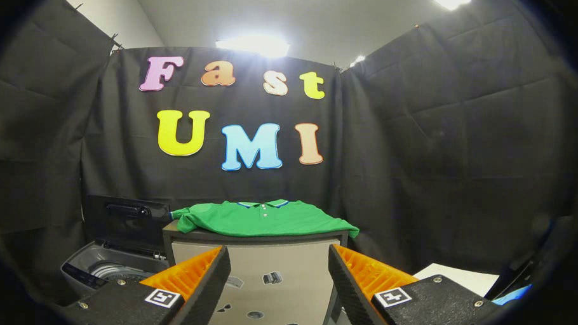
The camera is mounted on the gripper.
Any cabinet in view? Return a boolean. True
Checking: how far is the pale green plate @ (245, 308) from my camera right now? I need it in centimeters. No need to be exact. Not found
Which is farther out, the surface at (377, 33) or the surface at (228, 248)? The surface at (377, 33)
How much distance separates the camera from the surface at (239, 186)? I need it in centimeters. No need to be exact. 116 cm
